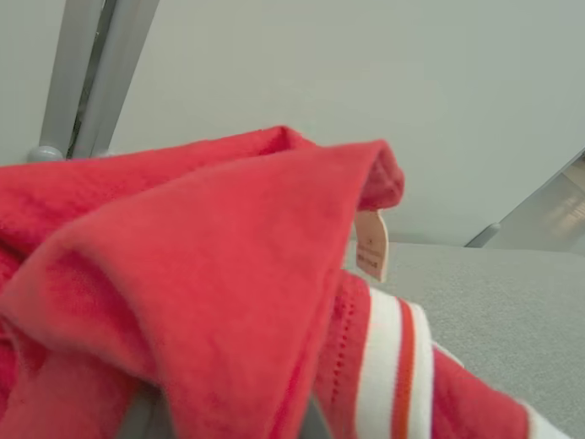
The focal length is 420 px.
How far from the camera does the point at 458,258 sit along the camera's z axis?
0.497 m

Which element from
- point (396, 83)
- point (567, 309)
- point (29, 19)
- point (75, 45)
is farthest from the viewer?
point (396, 83)

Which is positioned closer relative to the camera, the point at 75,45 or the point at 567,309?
the point at 75,45

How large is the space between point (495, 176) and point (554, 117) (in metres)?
0.141

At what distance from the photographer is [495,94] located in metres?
0.728

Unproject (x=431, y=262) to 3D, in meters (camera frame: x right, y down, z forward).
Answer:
(0.136, 0.044, 0.449)

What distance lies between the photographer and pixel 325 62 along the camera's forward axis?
533mm

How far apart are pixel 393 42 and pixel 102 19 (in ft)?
1.174

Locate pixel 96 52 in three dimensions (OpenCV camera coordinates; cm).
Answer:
(-19.9, -17.3, 39.6)

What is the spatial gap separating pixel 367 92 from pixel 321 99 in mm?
70

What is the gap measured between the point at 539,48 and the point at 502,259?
349mm

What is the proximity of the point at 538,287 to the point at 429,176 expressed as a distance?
1.083 ft

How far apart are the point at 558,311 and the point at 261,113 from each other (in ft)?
1.314

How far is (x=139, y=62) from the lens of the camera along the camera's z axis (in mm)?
423

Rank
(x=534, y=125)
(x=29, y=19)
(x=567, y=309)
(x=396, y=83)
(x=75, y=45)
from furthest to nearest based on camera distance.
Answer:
(x=534, y=125)
(x=396, y=83)
(x=567, y=309)
(x=75, y=45)
(x=29, y=19)

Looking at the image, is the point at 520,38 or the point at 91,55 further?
the point at 520,38

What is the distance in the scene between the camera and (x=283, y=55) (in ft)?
1.630

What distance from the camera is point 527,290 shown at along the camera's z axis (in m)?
0.505

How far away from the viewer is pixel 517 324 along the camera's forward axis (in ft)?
1.387

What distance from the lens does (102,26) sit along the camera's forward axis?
1.254ft

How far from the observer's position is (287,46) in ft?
1.617

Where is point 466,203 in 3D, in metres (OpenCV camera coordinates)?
(0.358, -0.032, 0.959)
